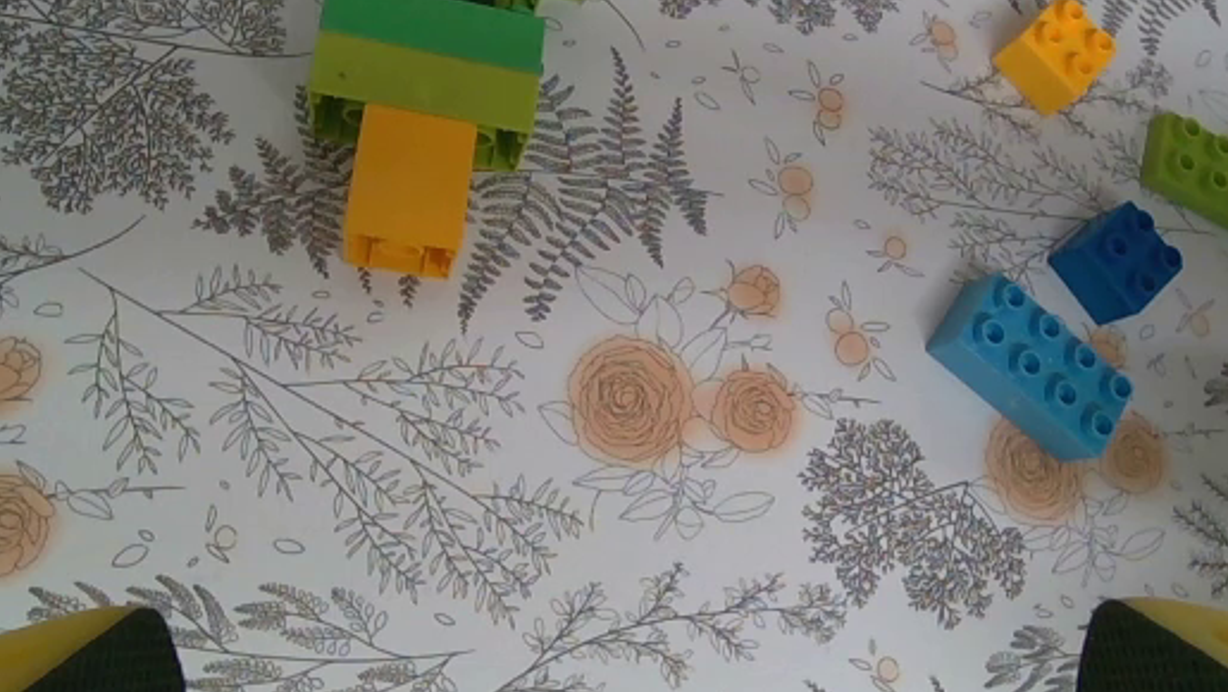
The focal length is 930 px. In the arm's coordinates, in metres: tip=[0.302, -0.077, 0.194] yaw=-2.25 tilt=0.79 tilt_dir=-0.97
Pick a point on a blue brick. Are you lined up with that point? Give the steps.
Blue brick: pixel (1012, 351)
Where the gripper would land, going straight down: (445, 615)
Gap right in the image ≈ 0.180 m
Gap up in the image ≈ 0.080 m
Image right, in the arm's axes = (cos(yaw), sin(yaw)) = (cos(-2.25), sin(-2.25)) = (-0.628, -0.778)
Image up, in the arm's axes = (-sin(yaw), cos(yaw)) = (0.778, -0.628)
Move = gap right × image right + gap up × image up = 0.180 × (-0.628, -0.778) + 0.080 × (0.778, -0.628) = (-0.051, -0.190) m
New position = tip + move = (0.302, -0.077) + (-0.051, -0.190) = (0.251, -0.267) m
Distance to move = √((-0.051)² + (-0.190)²) = 0.197 m
Lined up (within 0.02 m)? 0.197 ≥ 0.02, so no
